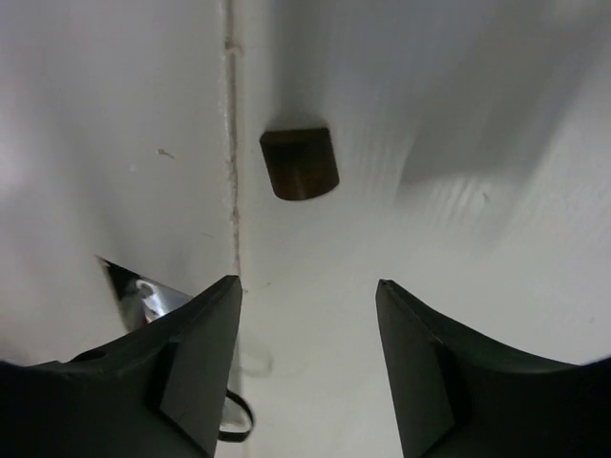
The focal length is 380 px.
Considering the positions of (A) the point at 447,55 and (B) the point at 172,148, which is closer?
(A) the point at 447,55

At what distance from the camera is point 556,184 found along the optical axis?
14.5 centimetres

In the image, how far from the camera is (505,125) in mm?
139

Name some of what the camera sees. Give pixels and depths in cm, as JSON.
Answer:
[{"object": "dark brown block", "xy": [299, 163], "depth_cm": 16.8}]

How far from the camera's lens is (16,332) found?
0.507m

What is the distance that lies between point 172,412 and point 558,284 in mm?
169

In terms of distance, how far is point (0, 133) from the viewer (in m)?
0.253

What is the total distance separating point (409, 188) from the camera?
6.69 inches

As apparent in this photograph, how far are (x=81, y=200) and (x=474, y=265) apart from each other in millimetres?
260

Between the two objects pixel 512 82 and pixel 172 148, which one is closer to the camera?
pixel 512 82

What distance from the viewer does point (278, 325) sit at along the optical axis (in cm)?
27.5

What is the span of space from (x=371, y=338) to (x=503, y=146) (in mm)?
146

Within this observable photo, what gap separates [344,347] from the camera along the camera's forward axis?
261 mm

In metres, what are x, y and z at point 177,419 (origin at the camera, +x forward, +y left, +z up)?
(0.081, 0.029, -0.040)

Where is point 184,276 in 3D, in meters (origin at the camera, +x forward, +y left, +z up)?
(0.271, 0.092, -0.031)

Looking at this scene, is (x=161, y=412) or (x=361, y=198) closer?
(x=161, y=412)

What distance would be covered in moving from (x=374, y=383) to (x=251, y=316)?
0.103 metres

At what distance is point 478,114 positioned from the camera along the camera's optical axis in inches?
5.54
